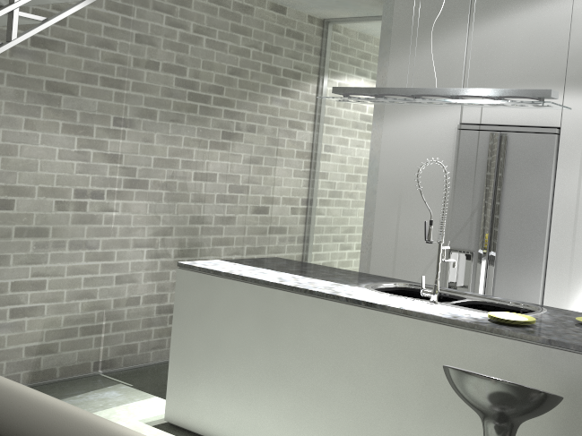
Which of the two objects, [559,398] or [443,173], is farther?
[443,173]

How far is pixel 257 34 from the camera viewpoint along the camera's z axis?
6.68 meters

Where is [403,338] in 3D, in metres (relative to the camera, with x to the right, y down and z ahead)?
(0.54, 0.58, 3.77)

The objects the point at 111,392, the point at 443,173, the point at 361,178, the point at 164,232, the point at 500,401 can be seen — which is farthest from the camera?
the point at 361,178

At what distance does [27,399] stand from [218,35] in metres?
4.06

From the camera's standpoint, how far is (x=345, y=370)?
3992 millimetres

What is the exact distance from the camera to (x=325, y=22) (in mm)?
7312

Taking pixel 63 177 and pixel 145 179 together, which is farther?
pixel 145 179

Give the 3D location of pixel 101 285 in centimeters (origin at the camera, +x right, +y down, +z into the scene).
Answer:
(-134, 48, 576)

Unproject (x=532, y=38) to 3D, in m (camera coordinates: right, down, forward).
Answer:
(1.65, -1.24, 5.33)

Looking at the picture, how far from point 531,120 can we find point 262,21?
2.53 meters

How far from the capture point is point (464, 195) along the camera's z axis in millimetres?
5621

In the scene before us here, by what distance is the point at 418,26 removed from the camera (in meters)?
5.92

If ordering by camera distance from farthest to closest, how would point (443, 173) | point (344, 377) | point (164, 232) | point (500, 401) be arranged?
point (164, 232), point (443, 173), point (344, 377), point (500, 401)

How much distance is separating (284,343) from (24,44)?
2556 mm

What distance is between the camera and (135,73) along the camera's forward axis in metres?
5.78

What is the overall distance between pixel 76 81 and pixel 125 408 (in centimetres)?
217

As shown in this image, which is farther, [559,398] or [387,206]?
[387,206]

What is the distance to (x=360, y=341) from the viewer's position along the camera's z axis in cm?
393

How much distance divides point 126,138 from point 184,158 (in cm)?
57

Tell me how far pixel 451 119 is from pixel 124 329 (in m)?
2.86

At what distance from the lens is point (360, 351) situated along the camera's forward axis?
12.9ft

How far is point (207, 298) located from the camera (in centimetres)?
463
